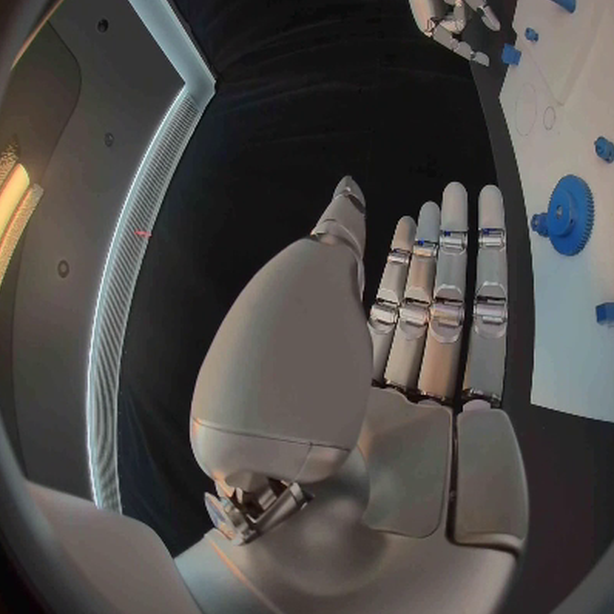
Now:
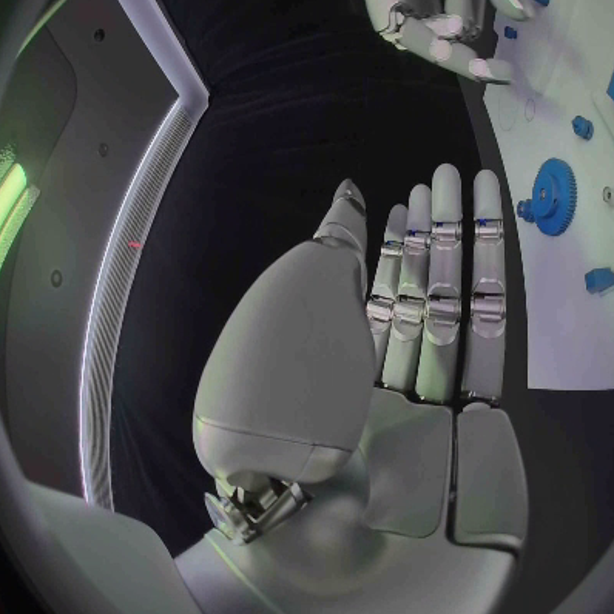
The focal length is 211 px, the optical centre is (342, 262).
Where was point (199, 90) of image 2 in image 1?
[205, 77]
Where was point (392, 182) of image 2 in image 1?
[399, 181]
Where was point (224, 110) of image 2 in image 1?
[230, 97]
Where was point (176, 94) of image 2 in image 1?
[182, 82]
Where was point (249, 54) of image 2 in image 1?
[255, 41]
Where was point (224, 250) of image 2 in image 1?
[231, 240]
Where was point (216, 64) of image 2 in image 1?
[222, 50]
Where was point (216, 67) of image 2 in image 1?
[222, 53]
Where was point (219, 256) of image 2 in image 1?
[226, 246]
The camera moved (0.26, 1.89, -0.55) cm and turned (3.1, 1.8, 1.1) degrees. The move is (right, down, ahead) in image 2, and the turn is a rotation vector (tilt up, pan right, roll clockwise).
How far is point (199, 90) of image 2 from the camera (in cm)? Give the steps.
Same point in image 1: (205, 77)
Lens distortion: too large to triangulate
Depth by eye ≈ 113.0 cm
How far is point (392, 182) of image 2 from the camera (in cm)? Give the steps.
Same point in image 1: (399, 181)
Lens distortion: too large to triangulate
Depth by eye ≈ 64.7 cm
